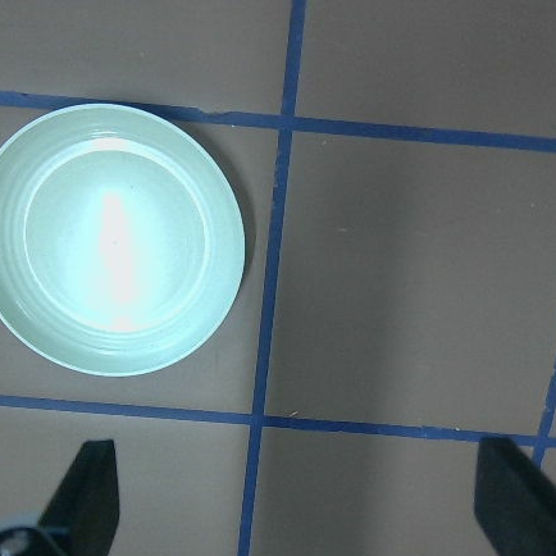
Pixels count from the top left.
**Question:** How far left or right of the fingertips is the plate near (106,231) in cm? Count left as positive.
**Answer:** 12.6

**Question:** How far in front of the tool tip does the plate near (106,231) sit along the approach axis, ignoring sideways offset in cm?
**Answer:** 29.5

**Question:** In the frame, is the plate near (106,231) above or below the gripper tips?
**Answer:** above

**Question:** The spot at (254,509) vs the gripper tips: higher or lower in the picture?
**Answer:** lower

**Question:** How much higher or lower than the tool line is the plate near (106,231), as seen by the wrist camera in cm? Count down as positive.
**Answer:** -3.3

